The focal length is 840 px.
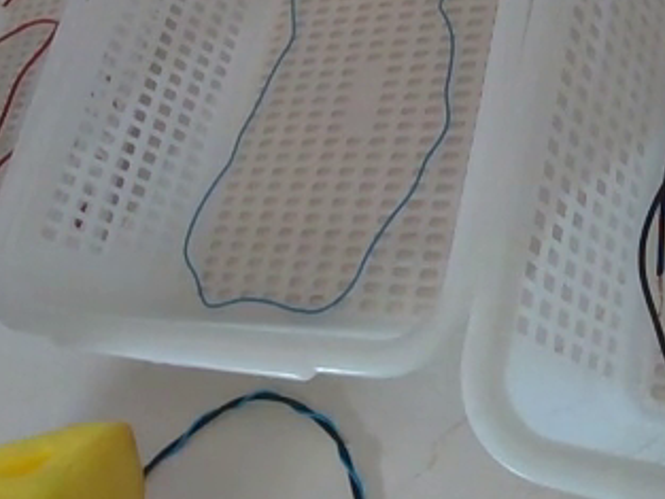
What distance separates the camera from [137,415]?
0.50m

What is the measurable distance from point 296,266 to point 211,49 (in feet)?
0.53

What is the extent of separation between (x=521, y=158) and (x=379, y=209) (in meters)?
0.15

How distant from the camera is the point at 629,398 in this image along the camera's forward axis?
35.6 cm

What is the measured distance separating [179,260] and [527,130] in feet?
0.85

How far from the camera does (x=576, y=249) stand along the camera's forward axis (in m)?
0.34

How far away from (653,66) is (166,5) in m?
0.29

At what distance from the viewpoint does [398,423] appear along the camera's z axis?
16.48 inches

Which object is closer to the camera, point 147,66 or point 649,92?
point 649,92

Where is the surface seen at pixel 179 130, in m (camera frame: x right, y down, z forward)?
(-0.092, -0.073, 0.519)

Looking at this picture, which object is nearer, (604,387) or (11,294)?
(604,387)

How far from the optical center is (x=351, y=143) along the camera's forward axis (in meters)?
0.48

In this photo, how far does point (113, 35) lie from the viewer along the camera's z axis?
490 mm

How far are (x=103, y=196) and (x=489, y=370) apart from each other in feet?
0.89

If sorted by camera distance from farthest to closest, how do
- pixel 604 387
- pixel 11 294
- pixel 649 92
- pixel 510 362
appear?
1. pixel 11 294
2. pixel 649 92
3. pixel 604 387
4. pixel 510 362

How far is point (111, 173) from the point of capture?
1.597 ft

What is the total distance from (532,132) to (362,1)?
23.7 centimetres

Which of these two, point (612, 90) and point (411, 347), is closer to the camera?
point (411, 347)

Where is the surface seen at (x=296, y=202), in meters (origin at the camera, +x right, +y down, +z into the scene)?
(-0.020, -0.028, 0.490)

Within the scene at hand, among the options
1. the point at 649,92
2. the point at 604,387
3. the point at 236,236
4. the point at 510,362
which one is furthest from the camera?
the point at 236,236

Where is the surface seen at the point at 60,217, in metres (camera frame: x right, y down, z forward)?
(-0.143, -0.018, 0.465)

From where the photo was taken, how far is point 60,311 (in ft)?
1.36

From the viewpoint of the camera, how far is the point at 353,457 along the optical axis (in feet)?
1.40
